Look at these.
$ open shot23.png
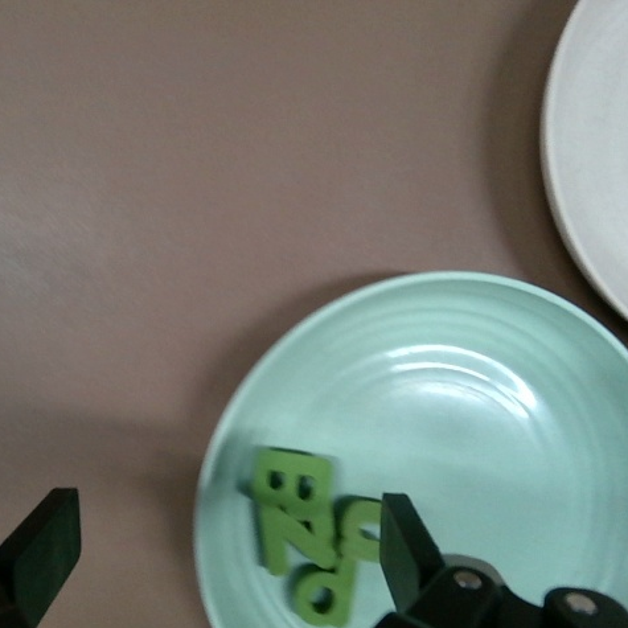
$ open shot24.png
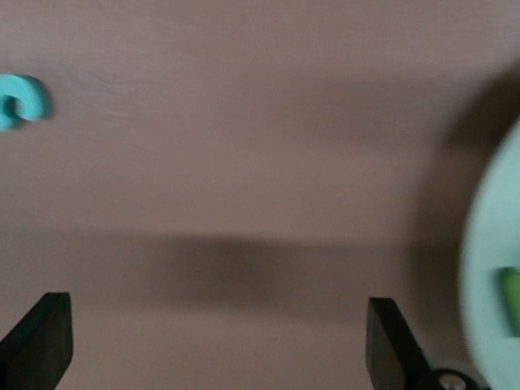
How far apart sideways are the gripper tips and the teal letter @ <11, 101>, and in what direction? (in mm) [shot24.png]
left: 93
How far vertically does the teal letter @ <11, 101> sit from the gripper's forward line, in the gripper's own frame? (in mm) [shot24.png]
up: 70
